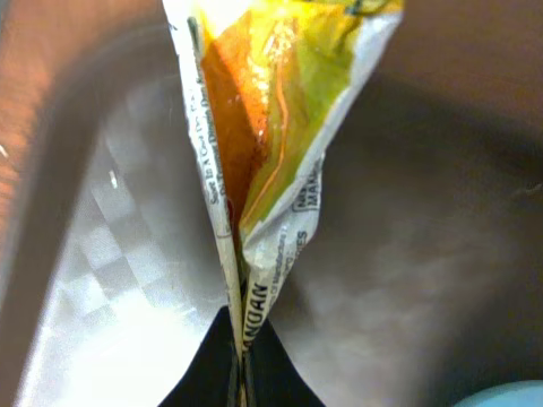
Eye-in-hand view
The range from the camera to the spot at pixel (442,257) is 14 centimetres.
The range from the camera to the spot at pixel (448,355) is 14 centimetres.
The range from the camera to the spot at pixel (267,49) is 11 centimetres.
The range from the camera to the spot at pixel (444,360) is 14 centimetres.
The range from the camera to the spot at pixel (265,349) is 7 centimetres.
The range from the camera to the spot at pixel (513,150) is 14 centimetres.
